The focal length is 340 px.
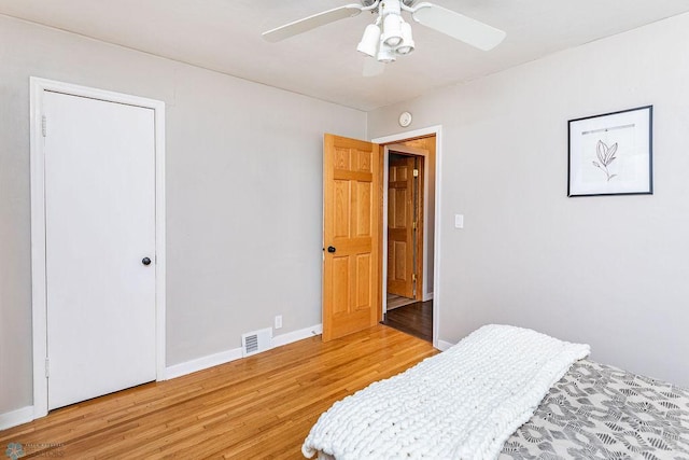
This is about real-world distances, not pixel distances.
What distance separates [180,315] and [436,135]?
269cm

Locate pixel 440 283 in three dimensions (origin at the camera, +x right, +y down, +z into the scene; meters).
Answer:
(0.90, 0.50, 3.16)

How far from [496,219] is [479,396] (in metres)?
1.82

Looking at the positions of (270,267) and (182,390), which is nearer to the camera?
(182,390)

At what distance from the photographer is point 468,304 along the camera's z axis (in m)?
2.94

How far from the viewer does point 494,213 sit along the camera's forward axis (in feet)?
9.03

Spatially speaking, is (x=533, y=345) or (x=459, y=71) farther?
(x=459, y=71)

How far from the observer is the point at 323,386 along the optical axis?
2498mm

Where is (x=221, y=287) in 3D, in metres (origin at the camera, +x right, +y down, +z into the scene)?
(-1.04, 0.48, 2.87)

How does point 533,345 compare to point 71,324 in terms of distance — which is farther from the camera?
point 71,324

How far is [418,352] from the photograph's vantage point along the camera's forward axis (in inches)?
122

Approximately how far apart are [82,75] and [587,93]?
10.9 ft

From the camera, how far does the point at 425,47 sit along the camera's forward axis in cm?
231

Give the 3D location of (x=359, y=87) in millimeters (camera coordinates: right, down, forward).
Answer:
(133, -1297, 3094)

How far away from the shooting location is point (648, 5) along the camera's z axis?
181cm

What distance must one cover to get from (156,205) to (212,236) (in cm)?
48

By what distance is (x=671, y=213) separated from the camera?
194 cm

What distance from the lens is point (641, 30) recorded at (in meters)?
2.02

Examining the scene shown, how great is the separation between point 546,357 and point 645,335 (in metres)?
1.04

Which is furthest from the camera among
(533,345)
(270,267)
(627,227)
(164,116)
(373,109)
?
(373,109)

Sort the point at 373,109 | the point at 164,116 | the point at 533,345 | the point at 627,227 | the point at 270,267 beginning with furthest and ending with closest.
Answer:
the point at 373,109 > the point at 270,267 > the point at 164,116 > the point at 627,227 > the point at 533,345

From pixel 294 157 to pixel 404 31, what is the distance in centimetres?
202

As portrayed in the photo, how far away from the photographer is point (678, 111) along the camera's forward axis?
1.91 metres
